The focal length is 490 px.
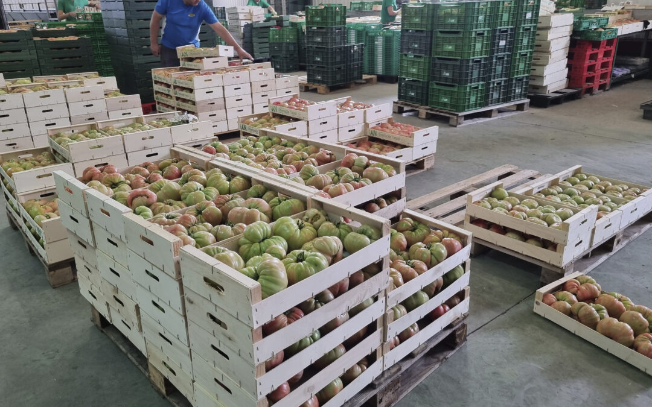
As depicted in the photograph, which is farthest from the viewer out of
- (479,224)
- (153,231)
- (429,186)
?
(429,186)

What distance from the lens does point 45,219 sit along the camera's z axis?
13.5 ft

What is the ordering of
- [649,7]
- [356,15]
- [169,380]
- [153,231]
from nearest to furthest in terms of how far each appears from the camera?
[153,231]
[169,380]
[649,7]
[356,15]

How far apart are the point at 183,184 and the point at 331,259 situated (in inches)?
58.6

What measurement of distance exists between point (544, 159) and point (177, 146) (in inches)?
210

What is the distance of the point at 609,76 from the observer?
12.1m

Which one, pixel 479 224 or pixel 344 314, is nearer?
pixel 344 314

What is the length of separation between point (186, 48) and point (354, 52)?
541cm

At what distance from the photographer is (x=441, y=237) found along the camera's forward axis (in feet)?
11.1

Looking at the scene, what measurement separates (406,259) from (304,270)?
1261mm

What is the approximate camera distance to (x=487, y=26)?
8.73 meters

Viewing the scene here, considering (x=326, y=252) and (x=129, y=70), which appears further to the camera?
(x=129, y=70)

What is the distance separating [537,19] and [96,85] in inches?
316

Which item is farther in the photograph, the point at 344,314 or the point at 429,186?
the point at 429,186

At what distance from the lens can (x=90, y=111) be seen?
7.12 m

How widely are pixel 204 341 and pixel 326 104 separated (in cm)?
480

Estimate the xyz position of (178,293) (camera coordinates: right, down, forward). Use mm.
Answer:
(-706, 430, 2354)

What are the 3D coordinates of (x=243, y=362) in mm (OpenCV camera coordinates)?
(-351, 677, 2098)

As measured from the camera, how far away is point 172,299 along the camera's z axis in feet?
7.97

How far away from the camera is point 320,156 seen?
4.13 m

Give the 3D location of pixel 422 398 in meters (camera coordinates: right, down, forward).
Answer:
(0.57, 1.16, 2.92)

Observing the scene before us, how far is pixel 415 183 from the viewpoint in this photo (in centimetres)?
632

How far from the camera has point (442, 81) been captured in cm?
918
